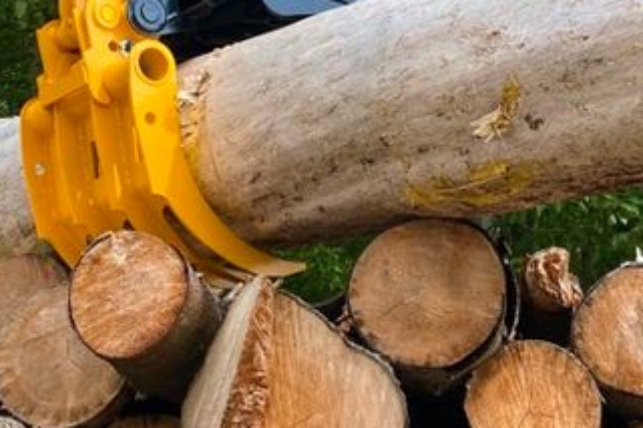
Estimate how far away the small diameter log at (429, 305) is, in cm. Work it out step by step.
Edges: (432, 221), (432, 391)
True size: about 30.3 cm
Size in pixels = 391 - 221 = 170 px
Focal length: about 1470 px
Distance = focal length * true size / size in pixels = 1470 * 30.3 / 170 = 262.0 cm
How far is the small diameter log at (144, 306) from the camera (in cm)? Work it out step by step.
Edges: (81, 257), (201, 361)
True size: about 28.3 cm
Size in pixels = sqrt((201 - 81)^2 + (361 - 257)^2) = 159 px
Distance = focal length * true size / size in pixels = 1470 * 28.3 / 159 = 261.6 cm
